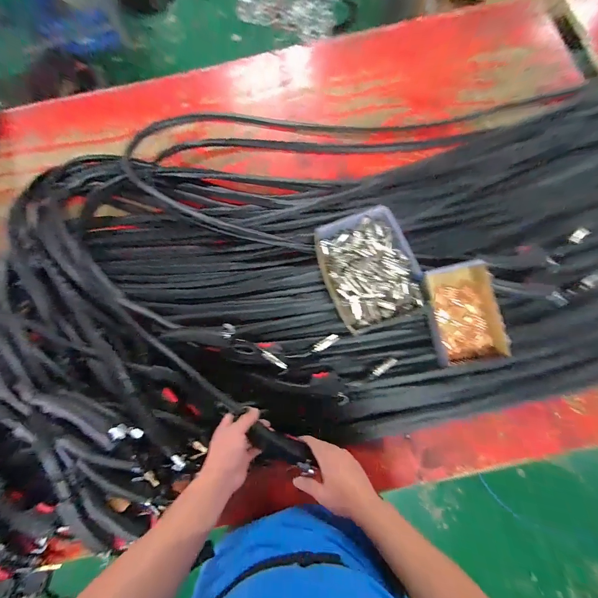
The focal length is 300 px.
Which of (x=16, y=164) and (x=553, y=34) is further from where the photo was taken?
(x=553, y=34)

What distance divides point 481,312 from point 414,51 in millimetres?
886

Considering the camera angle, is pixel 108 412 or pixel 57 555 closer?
pixel 108 412

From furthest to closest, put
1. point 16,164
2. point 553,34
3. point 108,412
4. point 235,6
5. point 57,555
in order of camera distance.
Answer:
1. point 235,6
2. point 553,34
3. point 16,164
4. point 57,555
5. point 108,412

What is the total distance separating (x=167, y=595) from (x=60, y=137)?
114.6 centimetres

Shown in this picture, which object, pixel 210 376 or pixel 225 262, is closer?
pixel 210 376

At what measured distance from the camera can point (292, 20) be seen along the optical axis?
81.62 inches

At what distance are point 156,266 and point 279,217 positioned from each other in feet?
1.093

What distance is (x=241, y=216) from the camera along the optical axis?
0.797 m

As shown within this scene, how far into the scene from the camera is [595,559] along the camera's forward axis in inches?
47.65

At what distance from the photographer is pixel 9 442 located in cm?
62.0

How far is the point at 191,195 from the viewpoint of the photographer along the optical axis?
0.821 m

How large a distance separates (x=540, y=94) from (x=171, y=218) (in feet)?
3.666

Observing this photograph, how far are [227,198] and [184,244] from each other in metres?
0.169

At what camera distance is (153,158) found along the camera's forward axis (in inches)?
32.96

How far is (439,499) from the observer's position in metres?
1.230

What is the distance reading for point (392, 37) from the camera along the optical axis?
1.003m

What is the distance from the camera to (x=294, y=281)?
742 millimetres

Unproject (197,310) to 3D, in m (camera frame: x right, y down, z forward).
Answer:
(-0.236, 0.028, 0.704)

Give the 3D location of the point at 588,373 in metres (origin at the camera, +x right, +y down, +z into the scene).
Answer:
(0.633, 0.163, 0.663)

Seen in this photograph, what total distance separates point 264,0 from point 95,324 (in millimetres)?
2504

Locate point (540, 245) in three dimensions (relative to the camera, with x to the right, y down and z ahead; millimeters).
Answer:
(542, -121, 679)

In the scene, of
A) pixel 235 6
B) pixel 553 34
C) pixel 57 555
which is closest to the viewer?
pixel 57 555
